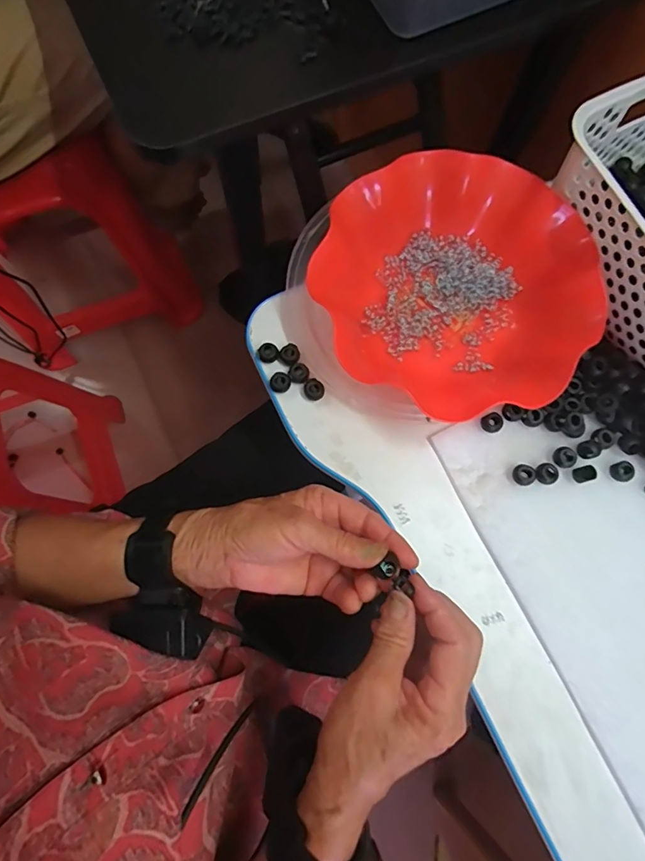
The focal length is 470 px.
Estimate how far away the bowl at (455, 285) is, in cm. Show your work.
Edges: (305, 285), (604, 285)
Actual size ≈ 25.5 cm
Apparent size = 604 − 305 = 299 px
Depth = focal length × actual size / apparent size = 470 × 25.5 / 299 = 40.1 cm
